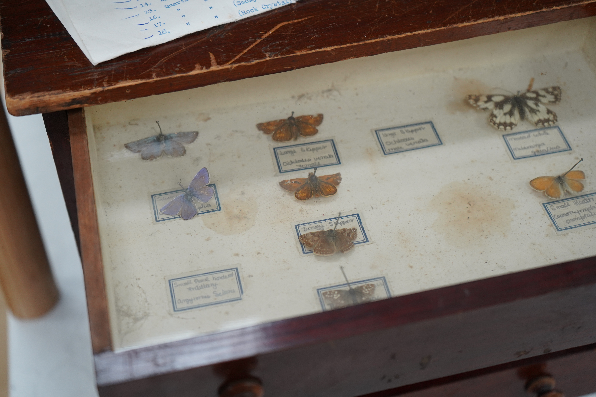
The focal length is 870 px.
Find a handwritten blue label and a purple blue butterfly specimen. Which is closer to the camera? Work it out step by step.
Handwritten blue label: at (205, 289), depth ≈ 35.4 cm
Purple blue butterfly specimen: at (162, 144), depth ≈ 39.7 cm
Depths: 35.4 < 39.7
Closer to the camera: handwritten blue label
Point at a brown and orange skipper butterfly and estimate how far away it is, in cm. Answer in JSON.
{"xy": [291, 127], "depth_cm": 40.7}
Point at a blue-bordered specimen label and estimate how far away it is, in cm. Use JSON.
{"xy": [330, 224], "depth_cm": 37.6}
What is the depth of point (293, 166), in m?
0.396
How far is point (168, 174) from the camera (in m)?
0.388
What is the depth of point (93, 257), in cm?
33.1
